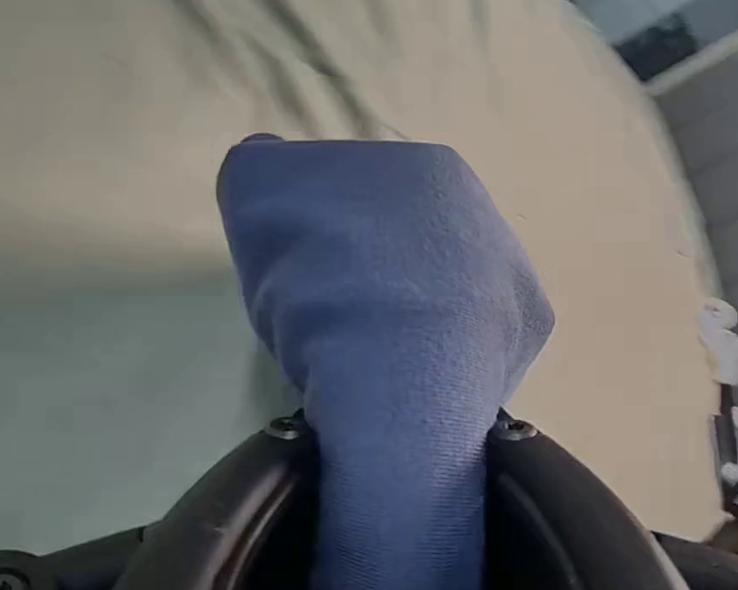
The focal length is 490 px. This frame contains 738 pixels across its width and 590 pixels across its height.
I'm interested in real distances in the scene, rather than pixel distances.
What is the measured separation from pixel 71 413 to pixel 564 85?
0.776 metres

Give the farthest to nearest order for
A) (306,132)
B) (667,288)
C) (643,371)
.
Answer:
(667,288)
(643,371)
(306,132)

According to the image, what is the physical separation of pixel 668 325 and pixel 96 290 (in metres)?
0.759

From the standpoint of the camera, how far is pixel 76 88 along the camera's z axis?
0.206m

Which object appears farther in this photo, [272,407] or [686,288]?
[686,288]

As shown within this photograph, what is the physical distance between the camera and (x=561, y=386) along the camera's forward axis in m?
0.421

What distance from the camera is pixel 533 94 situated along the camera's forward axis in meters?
0.580

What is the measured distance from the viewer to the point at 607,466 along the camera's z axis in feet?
1.439

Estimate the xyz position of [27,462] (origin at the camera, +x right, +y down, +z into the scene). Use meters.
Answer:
(-0.135, 0.074, 0.163)

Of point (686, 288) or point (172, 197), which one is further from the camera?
point (686, 288)

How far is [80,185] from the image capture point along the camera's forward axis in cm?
20.2

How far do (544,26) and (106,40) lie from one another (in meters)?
0.772

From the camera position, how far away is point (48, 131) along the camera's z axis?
0.193 m

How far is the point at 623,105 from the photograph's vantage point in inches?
36.50

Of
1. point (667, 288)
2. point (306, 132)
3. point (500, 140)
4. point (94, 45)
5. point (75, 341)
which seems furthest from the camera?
point (667, 288)

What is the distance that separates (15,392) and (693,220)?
1258 millimetres

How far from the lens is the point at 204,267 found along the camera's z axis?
236 mm

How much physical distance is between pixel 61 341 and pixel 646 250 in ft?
2.553

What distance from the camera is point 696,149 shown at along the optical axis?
3.563 feet

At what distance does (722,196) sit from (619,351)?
82.9 cm

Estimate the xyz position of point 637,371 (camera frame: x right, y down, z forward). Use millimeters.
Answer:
(327, 108, 548)

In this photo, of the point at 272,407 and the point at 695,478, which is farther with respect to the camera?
the point at 695,478

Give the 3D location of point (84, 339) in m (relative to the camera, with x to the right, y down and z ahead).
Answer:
(-0.122, 0.024, 0.191)
